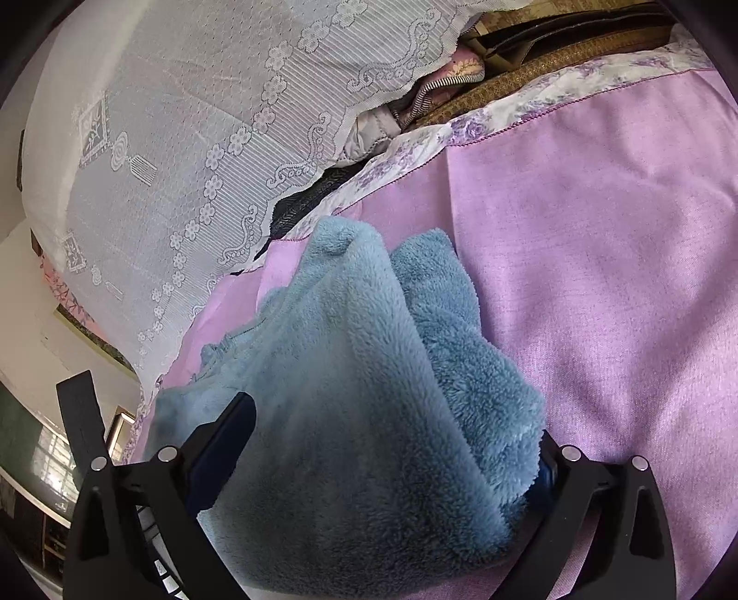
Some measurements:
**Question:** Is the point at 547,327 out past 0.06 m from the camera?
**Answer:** Yes.

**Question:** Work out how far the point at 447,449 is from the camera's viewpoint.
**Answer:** It's 0.067 m away.

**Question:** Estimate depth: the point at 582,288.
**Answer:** The camera is 0.093 m from the point at 582,288.

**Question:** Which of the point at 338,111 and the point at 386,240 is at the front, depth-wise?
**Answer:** The point at 386,240, by the look of it.

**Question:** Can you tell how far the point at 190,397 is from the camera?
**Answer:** Maybe 0.229 m.

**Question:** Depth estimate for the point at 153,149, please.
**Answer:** About 0.363 m from the camera.

